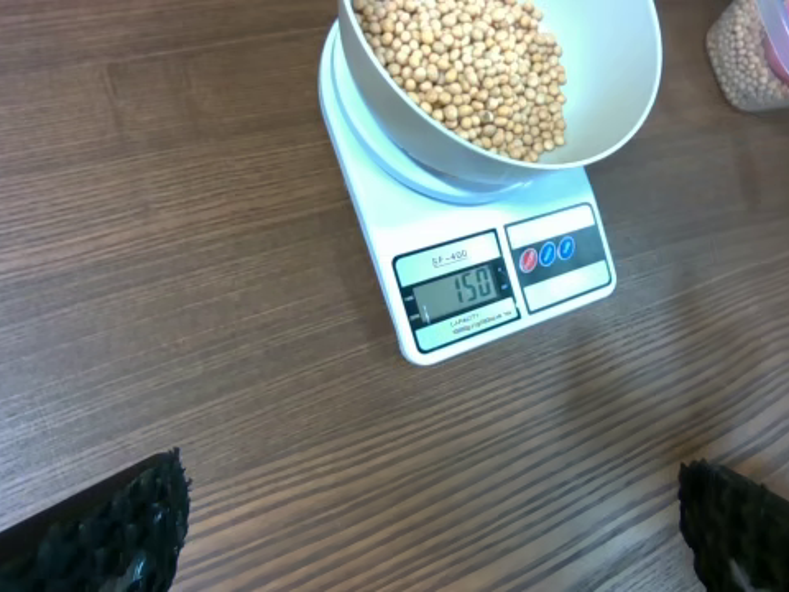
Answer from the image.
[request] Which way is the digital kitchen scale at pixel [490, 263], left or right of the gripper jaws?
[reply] right
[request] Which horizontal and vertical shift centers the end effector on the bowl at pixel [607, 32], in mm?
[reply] 89 right / 75 up
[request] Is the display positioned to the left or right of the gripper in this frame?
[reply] right
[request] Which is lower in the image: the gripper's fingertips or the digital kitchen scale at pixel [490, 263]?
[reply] the gripper's fingertips
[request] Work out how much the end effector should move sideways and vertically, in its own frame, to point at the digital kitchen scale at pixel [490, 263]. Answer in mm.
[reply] 25 right / 47 down
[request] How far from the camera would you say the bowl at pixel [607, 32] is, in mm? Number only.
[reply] 297
